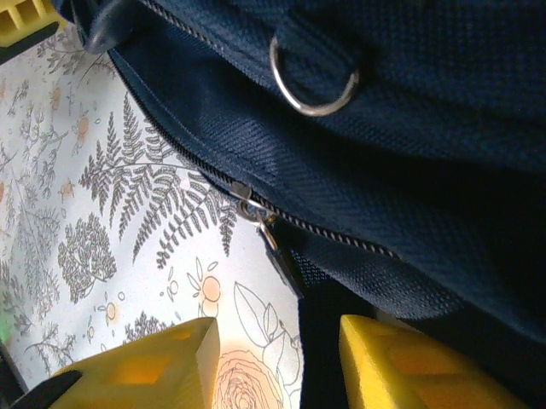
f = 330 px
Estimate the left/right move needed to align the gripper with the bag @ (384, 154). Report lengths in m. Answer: Measured sideways from the fingers, the position of the bag @ (384, 154) is 0.020 m to the right.
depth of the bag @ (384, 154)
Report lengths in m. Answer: The bag @ (384, 154) lies at roughly 0.064 m from the camera.
